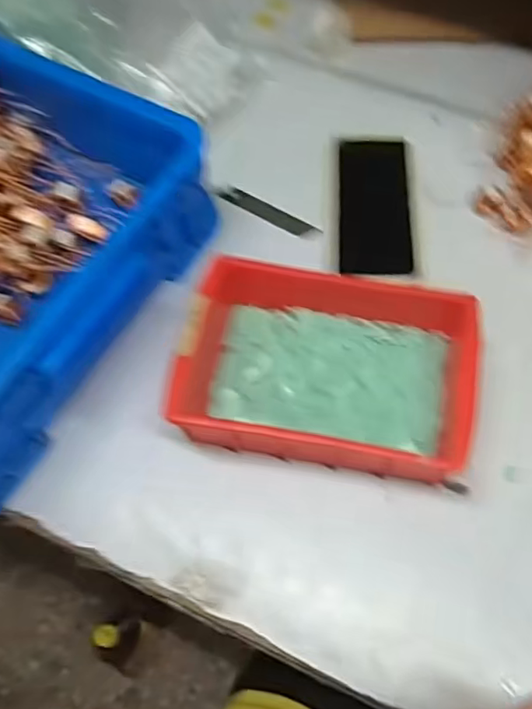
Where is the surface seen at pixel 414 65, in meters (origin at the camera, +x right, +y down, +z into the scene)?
(0.155, -0.293, 0.567)

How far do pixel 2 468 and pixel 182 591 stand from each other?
0.14 m

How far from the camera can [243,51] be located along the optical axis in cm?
57.6

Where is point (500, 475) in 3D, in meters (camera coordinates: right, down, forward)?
(0.174, 0.090, 0.391)

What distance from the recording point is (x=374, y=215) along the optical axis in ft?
1.94

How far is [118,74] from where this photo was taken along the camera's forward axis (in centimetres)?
51.8

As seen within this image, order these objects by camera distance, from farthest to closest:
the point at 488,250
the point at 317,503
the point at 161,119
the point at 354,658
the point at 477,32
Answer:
1. the point at 477,32
2. the point at 488,250
3. the point at 161,119
4. the point at 317,503
5. the point at 354,658

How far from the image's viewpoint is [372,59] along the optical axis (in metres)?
0.57

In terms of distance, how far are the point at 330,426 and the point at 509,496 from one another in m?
0.14

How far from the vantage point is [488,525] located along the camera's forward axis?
1.237 ft

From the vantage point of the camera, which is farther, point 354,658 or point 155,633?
point 155,633

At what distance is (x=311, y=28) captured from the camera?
57.7 centimetres

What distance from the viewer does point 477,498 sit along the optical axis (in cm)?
38.7

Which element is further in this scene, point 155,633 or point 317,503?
point 155,633

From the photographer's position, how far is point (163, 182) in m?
0.42

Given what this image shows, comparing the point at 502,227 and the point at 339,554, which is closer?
the point at 339,554

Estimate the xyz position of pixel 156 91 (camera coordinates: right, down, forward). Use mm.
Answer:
(-93, -233, 522)

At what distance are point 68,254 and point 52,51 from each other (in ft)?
0.58

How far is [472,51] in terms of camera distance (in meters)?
0.55

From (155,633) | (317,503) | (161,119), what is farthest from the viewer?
(155,633)

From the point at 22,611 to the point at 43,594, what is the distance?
0.144 ft

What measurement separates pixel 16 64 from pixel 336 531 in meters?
0.44

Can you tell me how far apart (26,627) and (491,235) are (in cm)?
102.3
